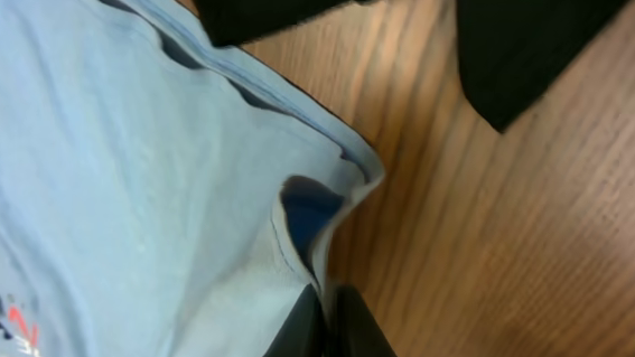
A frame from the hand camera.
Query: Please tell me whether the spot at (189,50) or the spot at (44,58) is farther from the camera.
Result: the spot at (44,58)
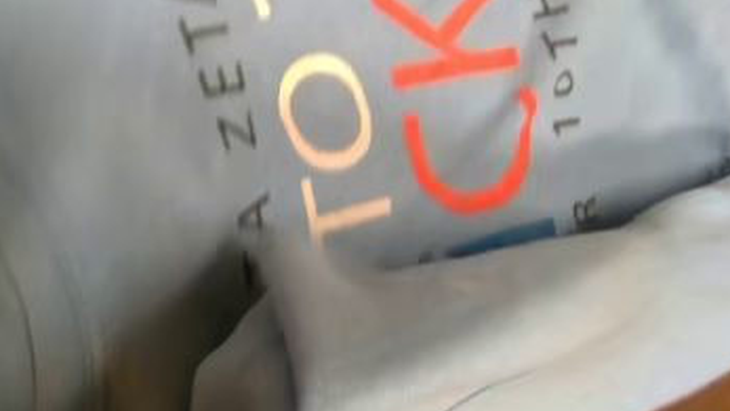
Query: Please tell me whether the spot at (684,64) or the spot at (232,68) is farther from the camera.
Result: the spot at (684,64)
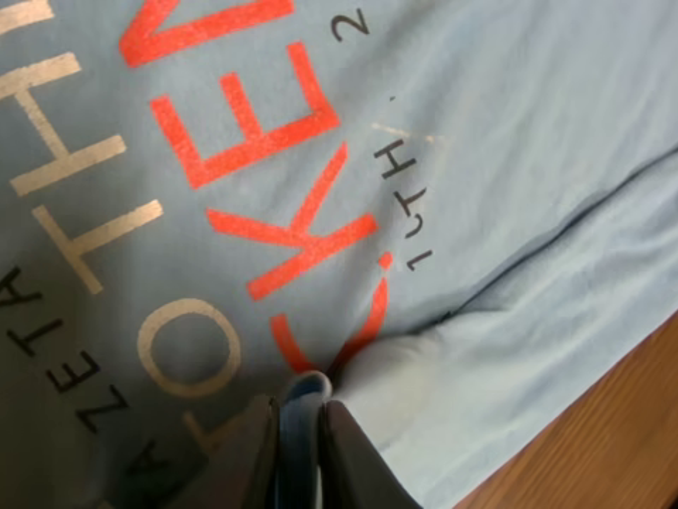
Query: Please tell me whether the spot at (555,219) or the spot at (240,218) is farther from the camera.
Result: the spot at (555,219)
